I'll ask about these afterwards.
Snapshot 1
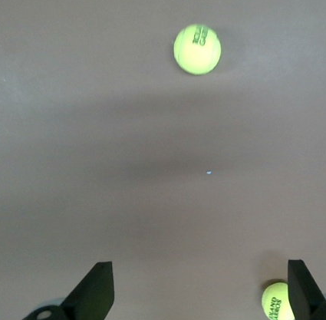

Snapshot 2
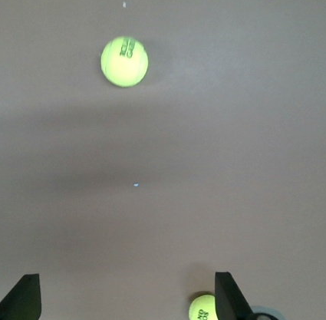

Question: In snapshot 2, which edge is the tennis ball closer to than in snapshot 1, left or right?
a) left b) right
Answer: a) left

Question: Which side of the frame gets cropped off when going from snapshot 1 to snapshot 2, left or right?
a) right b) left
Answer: b) left

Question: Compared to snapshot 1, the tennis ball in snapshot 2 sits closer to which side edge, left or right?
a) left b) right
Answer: a) left

